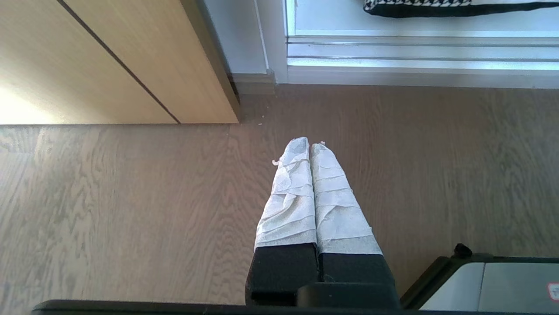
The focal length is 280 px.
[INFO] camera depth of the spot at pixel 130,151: 28.6 inches
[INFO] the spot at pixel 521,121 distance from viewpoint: 27.8 inches
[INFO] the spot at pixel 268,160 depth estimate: 27.8 inches
